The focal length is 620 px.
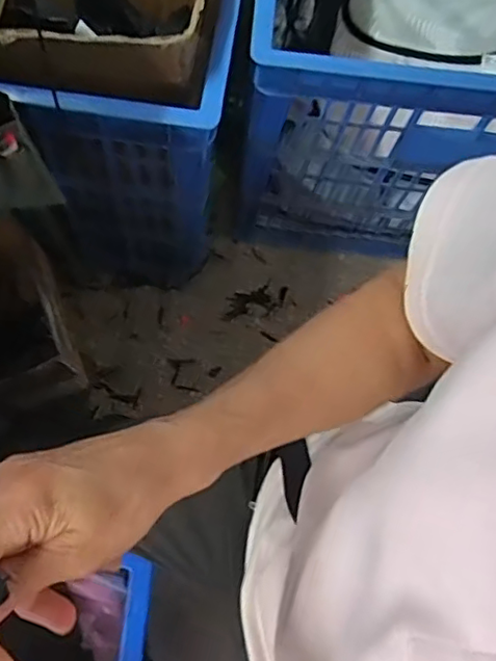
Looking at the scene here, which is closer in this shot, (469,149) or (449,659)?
(449,659)

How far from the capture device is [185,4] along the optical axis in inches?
41.19

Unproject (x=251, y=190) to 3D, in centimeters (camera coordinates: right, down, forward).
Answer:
(0.0, -23.6, 105.7)

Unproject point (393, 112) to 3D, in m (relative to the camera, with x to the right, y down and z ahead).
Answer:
(0.183, -0.284, 0.840)

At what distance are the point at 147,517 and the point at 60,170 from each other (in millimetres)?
701

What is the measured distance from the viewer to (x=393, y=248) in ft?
3.973

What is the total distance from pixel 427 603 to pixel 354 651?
6.6 cm

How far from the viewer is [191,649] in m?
0.992

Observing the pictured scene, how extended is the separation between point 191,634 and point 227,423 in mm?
819

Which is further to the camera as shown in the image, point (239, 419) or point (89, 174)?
point (89, 174)

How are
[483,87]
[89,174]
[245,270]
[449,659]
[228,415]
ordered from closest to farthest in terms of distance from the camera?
[449,659] < [228,415] < [483,87] < [89,174] < [245,270]

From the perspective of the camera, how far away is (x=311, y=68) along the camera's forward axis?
74.3 cm

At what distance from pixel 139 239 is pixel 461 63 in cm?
63.7

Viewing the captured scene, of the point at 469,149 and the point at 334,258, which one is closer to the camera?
the point at 469,149

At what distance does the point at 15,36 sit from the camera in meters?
0.653

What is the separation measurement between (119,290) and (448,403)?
0.950 m

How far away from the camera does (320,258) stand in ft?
3.926

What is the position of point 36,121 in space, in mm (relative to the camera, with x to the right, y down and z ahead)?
(-263, -259, 740)

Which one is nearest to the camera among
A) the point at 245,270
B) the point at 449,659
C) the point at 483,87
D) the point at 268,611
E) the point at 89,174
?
the point at 449,659

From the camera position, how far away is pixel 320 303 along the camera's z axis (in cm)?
117.9

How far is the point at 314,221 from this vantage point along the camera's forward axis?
1.146 meters

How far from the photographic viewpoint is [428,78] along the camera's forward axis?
0.758 meters

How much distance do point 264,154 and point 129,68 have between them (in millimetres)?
306
